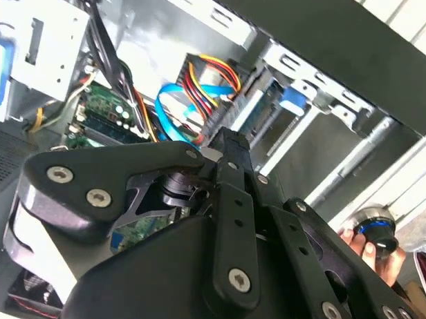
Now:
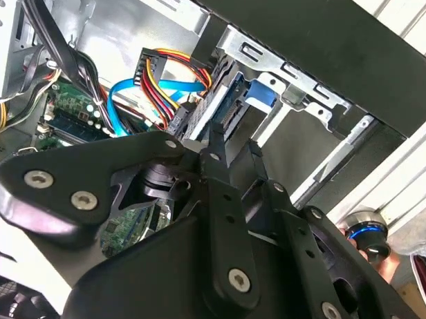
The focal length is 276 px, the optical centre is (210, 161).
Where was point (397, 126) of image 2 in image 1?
[414, 127]
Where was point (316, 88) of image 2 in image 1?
[344, 93]
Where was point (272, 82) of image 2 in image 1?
[304, 88]
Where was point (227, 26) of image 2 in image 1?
[269, 40]
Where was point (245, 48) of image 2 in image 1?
[284, 59]
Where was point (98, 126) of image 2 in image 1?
[126, 126]
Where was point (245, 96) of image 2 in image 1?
[279, 100]
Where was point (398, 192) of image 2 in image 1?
[406, 190]
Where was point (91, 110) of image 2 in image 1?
[120, 111]
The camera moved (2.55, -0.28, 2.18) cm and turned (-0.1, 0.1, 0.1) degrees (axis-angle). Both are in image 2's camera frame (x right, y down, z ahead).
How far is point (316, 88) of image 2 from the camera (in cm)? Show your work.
Same point in image 1: (344, 93)
Lens distortion: small
Without the rotation = (344, 93) rotated by (0.1, -0.1, -0.1) degrees = (343, 92)
Disparity in x = 343 − 316 = 27 px
Pixels from centre = 343 − 210 = 133 px
Depth = (focal length × move right − pixels from centre × move ahead) / disparity = (276 × 2.55 − 133 × 2.18) / 27 = (703.8 − 289.94) / 27 = 413.86 / 27 = 15.3 cm
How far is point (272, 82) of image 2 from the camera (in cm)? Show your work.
Same point in image 1: (304, 88)
Lens distortion: small
Without the rotation = (304, 88) rotated by (0.1, -0.1, -0.1) degrees = (303, 87)
Disparity in x = 303 − 272 = 31 px
Pixels from centre = 303 − 210 = 93 px
Depth = (focal length × move right − pixels from centre × move ahead) / disparity = (276 × 2.55 − 93 × 2.18) / 31 = (703.8 − 202.74) / 31 = 501.06 / 31 = 16.2 cm
